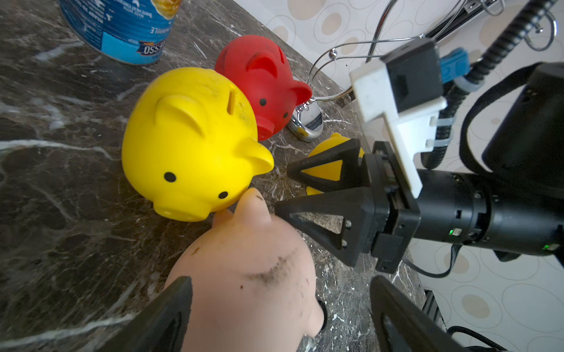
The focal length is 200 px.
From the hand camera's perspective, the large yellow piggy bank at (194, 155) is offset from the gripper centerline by 1.7 in up.
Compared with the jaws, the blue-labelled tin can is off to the left.
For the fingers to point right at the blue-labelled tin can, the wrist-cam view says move up.
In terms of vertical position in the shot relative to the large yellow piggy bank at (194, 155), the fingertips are further down.
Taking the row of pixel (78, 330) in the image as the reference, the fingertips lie above it.
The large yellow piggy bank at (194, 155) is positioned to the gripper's left.
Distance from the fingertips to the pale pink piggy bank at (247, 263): 1.2 in.
